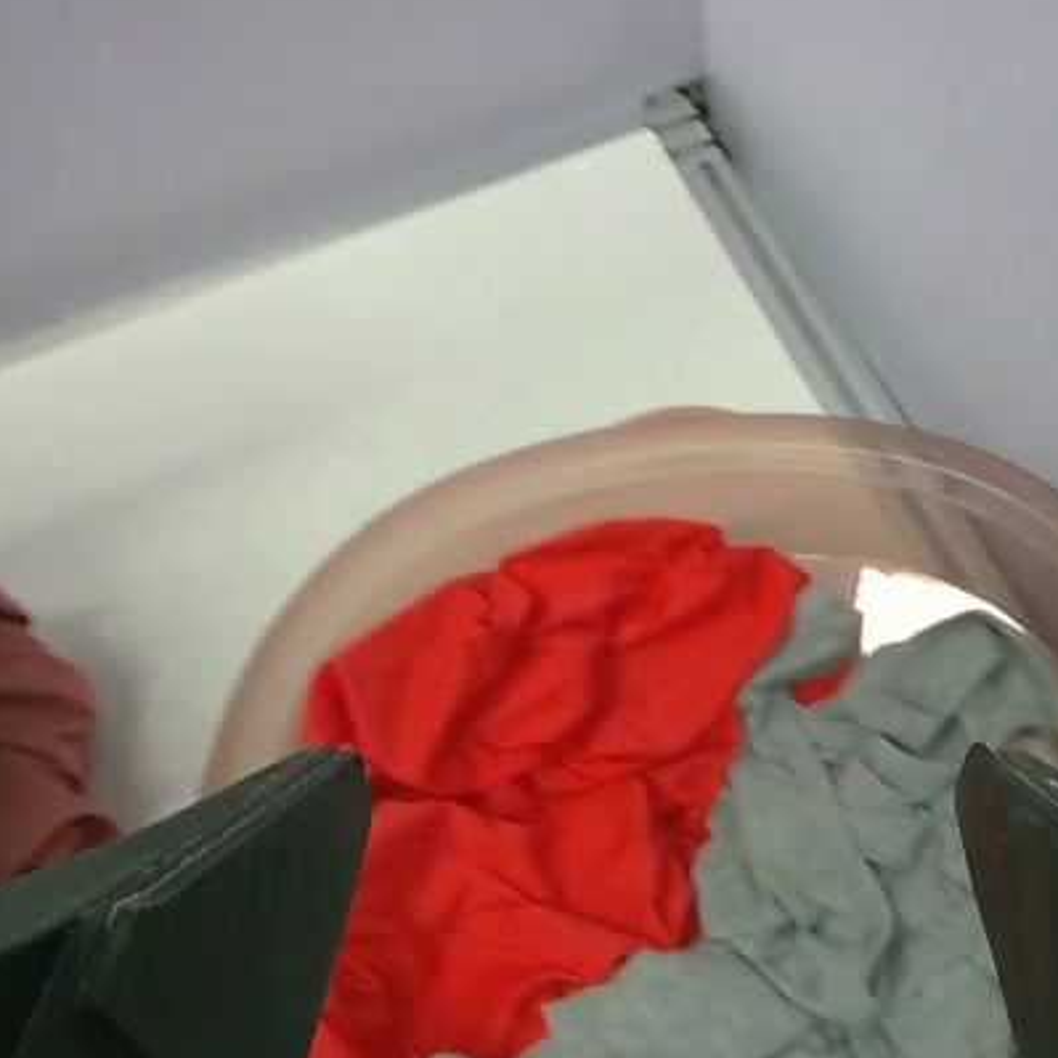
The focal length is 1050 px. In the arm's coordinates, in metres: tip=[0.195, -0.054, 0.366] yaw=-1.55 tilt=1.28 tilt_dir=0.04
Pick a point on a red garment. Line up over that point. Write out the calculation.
Red garment: pixel (536, 749)
Going straight down, the gripper lands at: (705, 955)
Error right in the picture ≈ -0.077 m
Error up in the picture ≈ 0.094 m
Picture right, in the arm's axes = (cos(yaw), sin(yaw)) = (cos(-1.55), sin(-1.55)) = (0.021, -1.000)
Picture up, in the arm's axes = (-sin(yaw), cos(yaw)) = (1.000, 0.021)
Move = error right × picture right + error up × picture up = -0.077 × (0.021, -1.000) + 0.094 × (1.000, 0.021) = (0.092, 0.079) m
New position = tip + move = (0.195, -0.054) + (0.092, 0.079) = (0.287, 0.025) m
Length of the move = √(0.092² + 0.079²) = 0.121 m
Lined up to begin with (within 0.02 m)? 0.121 ≥ 0.02, so no
